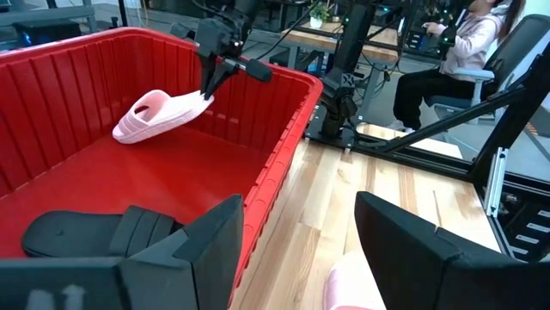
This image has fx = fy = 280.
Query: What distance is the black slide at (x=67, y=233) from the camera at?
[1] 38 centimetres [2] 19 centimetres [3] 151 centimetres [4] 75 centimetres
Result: [1]
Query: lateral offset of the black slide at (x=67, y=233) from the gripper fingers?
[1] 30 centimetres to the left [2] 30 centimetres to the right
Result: [1]
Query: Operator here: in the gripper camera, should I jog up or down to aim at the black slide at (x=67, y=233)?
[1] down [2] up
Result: [1]
